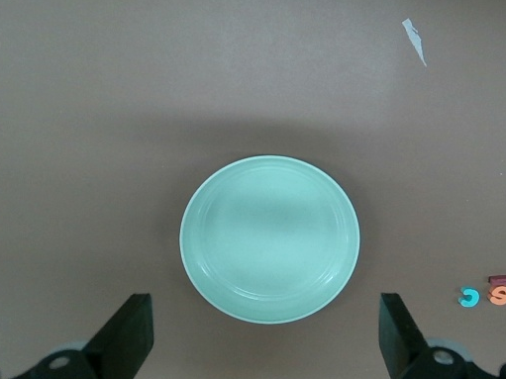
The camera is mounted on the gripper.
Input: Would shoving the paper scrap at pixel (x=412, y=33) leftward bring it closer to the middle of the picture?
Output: Yes
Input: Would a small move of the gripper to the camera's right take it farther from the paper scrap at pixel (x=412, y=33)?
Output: No
